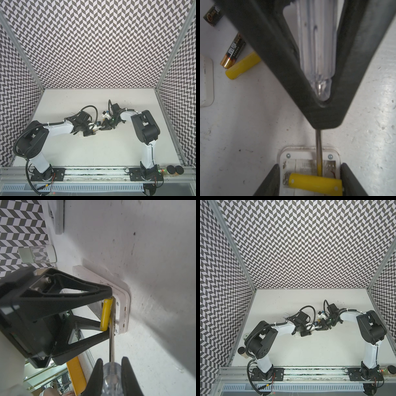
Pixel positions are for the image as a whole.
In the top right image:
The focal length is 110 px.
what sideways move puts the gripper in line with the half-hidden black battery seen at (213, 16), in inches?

Left 4.2 in

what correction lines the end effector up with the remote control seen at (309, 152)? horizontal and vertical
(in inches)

Right 0.2 in; up 0.3 in

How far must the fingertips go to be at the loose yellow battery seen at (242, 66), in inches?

4.5 in

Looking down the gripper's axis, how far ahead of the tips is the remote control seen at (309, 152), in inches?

0.4 in

